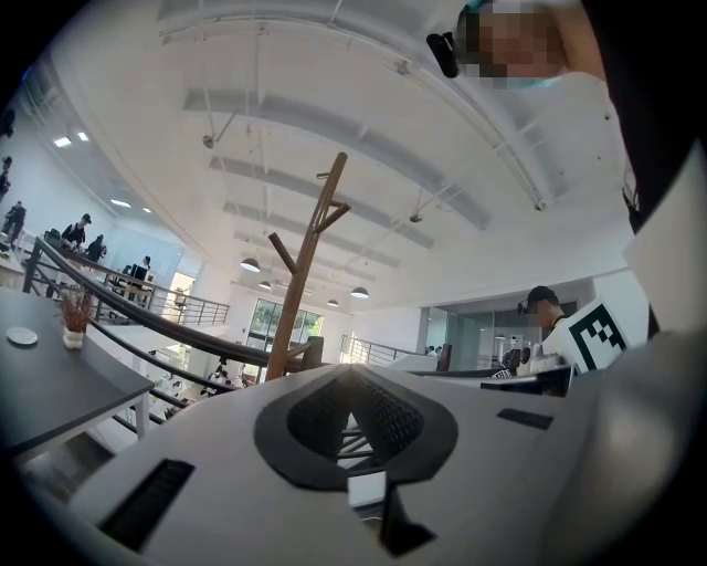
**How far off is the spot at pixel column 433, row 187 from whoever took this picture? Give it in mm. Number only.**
2328

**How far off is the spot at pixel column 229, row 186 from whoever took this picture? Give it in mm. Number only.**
2933

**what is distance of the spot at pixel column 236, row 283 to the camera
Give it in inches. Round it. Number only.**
229

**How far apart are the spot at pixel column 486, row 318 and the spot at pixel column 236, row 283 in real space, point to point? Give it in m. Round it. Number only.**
8.66

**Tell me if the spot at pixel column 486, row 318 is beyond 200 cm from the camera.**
Yes.

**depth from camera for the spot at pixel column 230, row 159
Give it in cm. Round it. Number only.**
242

